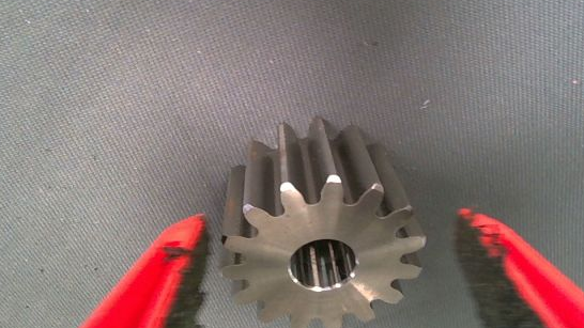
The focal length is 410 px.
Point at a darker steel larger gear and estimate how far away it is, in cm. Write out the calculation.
Location: (322, 227)
Opposite edges: (223, 270), (403, 186)
Size in pixels = √((403 − 223)² + (270 − 186)²) = 199 px
Actual size ≈ 4.4 cm
Depth = focal length × actual size ÷ size in pixels = 410 × 4.4 ÷ 199 = 9.1 cm
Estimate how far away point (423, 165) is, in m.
0.123
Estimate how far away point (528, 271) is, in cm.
7.0
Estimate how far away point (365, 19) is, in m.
0.104
